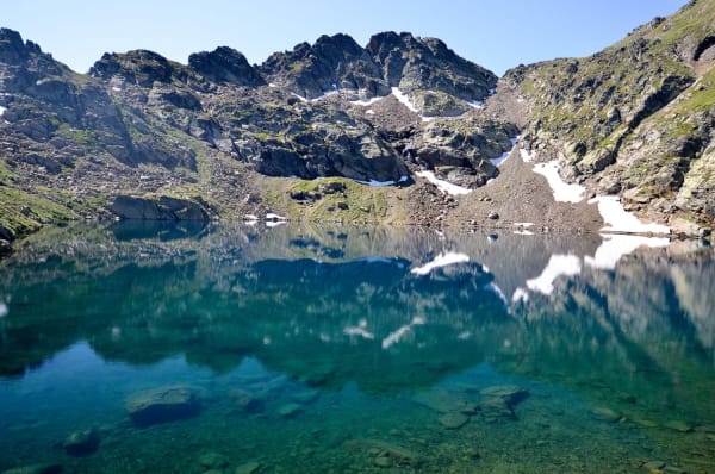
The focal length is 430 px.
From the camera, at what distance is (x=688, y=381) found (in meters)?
23.1

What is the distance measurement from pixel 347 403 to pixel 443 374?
23.0 ft

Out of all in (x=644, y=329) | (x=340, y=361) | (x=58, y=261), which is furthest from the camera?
(x=58, y=261)

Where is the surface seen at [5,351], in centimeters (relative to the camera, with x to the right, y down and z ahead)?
(-1992, 651, 2408)

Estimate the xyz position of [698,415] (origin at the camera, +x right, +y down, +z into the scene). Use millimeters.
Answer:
(15155, 7908, 18891)

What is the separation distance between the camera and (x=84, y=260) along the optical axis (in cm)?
5897

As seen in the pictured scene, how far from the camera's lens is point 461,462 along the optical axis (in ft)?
49.1

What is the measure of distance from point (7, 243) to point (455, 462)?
246ft

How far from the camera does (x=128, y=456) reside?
14.6m

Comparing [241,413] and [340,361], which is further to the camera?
[340,361]

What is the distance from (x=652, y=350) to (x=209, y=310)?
34.4 metres

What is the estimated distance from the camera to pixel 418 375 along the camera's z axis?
2428cm

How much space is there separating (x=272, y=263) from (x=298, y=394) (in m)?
47.7

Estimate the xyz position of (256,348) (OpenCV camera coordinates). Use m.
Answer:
(-6.60, 7.30, 27.89)

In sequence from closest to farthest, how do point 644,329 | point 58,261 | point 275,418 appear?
point 275,418
point 644,329
point 58,261

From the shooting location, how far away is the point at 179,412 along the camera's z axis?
59.6 feet

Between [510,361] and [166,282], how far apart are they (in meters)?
37.9

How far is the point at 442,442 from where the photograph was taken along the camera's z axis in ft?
53.8

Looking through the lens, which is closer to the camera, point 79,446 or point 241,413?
point 79,446

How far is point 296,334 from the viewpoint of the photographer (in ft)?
104

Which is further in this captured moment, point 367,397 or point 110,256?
point 110,256

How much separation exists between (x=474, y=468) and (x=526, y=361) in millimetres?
13980

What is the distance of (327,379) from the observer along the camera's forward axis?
75.6 feet
